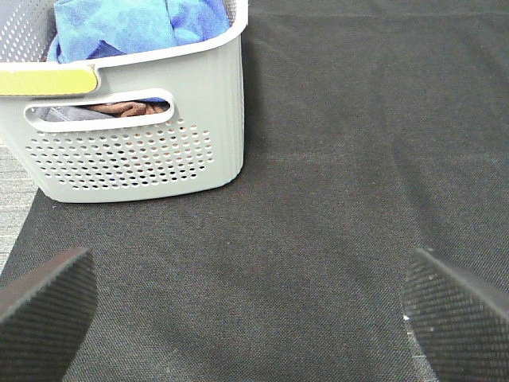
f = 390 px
> Is the black table covering seen at (334, 159) positioned less than 160 millimeters from the arm's fingertips?
No
> How far does the grey perforated basket seen at (136, 150) sit to either side of the jaws in mm?
Left 107 millimeters
> How far must I push the gripper forward so the fingertips line up with the grey perforated basket seen at (136, 150) in mm?
259 millimeters
